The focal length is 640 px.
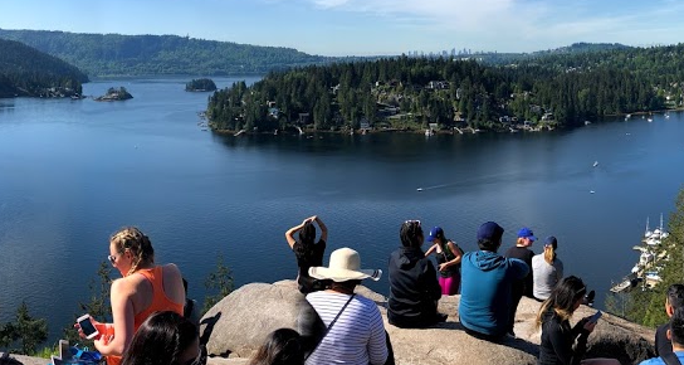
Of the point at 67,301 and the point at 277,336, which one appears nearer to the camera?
the point at 277,336

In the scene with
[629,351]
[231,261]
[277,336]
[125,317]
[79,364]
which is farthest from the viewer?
[231,261]

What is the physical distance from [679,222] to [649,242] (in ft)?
49.6

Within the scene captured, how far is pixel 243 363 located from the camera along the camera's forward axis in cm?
704

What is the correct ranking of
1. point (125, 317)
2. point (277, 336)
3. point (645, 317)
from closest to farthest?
1. point (277, 336)
2. point (125, 317)
3. point (645, 317)

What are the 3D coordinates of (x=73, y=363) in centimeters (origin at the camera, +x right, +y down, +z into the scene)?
(-220, 147, 558)

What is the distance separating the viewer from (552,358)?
6152 mm

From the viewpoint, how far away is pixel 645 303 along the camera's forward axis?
36026 mm

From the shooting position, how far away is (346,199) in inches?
2487

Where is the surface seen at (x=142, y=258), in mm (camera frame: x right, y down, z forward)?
(-1439, 540, 4831)

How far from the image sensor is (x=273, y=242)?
48.6 m

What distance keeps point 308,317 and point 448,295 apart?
6624 millimetres

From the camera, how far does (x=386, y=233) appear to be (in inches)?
2011

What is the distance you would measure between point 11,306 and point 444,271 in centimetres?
3411

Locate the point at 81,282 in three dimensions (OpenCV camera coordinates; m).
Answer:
(-15.58, 5.88, 40.24)

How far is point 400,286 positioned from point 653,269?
37.5 meters

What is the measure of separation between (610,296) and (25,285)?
3485 centimetres

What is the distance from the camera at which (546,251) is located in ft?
29.5

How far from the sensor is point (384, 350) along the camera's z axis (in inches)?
199

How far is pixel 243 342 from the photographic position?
8.02 m

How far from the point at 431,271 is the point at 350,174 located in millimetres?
70468

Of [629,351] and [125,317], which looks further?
[629,351]

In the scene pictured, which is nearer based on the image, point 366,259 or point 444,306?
point 444,306
